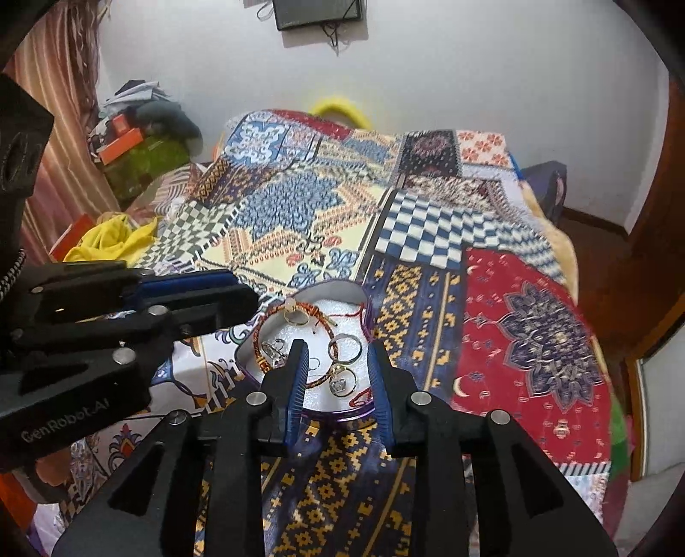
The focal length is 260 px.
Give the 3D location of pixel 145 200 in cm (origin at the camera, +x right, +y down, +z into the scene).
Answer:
(-83.1, -36.5, 90.8)

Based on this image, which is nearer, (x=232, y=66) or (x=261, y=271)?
(x=261, y=271)

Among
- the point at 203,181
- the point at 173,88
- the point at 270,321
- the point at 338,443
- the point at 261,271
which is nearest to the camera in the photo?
the point at 338,443

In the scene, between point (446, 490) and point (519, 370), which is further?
point (519, 370)

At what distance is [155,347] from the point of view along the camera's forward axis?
0.07m

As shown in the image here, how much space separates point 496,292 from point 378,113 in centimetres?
125.0

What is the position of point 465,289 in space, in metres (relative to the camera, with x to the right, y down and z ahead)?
(0.108, 0.005, 0.201)

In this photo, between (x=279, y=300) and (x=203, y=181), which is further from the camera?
(x=203, y=181)

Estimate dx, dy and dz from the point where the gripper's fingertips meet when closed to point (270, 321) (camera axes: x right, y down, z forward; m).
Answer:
(-0.045, -0.010, 0.049)

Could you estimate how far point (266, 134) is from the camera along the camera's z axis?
20.41 inches

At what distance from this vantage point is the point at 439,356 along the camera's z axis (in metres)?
0.17

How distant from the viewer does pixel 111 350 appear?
0.176 feet

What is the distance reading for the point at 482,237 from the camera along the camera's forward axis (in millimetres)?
262

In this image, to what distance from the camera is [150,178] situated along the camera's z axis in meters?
1.17

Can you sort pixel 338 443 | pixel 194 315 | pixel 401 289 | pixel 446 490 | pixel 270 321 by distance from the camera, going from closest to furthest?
pixel 446 490 → pixel 194 315 → pixel 338 443 → pixel 270 321 → pixel 401 289

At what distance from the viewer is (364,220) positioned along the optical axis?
262mm

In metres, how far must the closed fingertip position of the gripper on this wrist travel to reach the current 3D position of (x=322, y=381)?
0.04

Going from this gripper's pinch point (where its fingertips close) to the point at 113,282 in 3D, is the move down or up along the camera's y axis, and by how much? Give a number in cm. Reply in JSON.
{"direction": "up", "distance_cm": 3.7}

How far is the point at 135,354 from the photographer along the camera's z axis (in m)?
0.06

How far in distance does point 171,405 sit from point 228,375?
54mm

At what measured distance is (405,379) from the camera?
0.09 m

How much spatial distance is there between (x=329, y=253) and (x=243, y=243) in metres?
0.10

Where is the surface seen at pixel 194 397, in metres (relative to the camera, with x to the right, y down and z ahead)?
(-0.107, 0.087, 0.169)

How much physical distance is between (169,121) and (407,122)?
4.493 ft

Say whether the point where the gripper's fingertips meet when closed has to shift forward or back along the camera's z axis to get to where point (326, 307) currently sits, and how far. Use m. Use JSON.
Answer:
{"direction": "forward", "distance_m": 0.062}

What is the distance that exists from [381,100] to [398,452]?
1.37 metres
